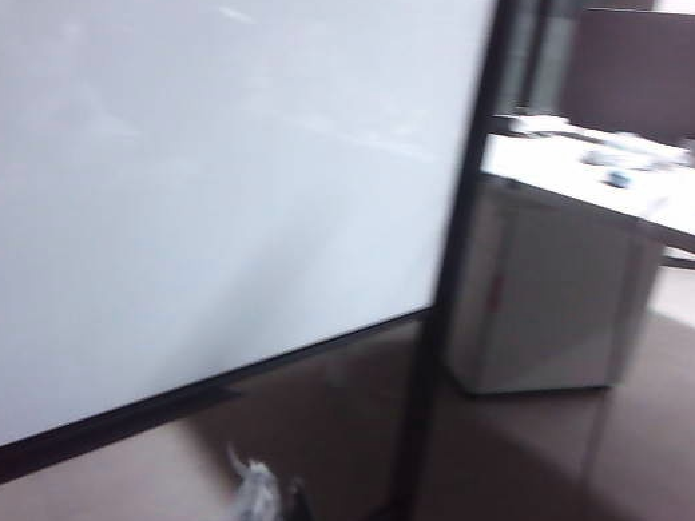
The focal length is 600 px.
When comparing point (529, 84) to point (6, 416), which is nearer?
point (6, 416)

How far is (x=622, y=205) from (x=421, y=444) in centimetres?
56.0

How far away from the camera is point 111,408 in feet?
1.65

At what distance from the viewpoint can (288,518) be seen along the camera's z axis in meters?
0.09

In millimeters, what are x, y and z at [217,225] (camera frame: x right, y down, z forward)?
(-110, -30, 510)

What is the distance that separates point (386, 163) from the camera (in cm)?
62.4

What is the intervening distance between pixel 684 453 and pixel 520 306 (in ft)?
1.84

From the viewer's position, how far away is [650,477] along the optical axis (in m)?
1.51

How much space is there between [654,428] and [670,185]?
0.78 metres

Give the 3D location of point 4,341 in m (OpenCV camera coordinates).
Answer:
(-0.240, 0.057, 0.423)

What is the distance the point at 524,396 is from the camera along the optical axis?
1791mm

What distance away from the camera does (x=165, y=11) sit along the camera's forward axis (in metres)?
0.42

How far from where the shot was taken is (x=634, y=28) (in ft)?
5.28

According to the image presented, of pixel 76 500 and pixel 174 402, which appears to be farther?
pixel 76 500

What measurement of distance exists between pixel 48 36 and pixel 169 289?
0.685 ft

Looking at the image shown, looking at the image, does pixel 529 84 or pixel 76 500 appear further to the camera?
pixel 529 84

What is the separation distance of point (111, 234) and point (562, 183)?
0.97 meters

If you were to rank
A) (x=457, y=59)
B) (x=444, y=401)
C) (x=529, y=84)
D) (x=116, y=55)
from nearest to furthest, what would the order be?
1. (x=116, y=55)
2. (x=457, y=59)
3. (x=444, y=401)
4. (x=529, y=84)

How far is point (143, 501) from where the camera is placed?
1.27 metres

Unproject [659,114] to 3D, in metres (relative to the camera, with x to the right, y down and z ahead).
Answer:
(0.813, -0.382, 1.605)

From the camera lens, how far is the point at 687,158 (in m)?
1.53

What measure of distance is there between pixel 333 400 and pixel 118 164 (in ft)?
4.35

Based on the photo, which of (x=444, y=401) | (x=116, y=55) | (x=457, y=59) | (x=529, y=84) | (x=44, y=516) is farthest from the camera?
(x=529, y=84)
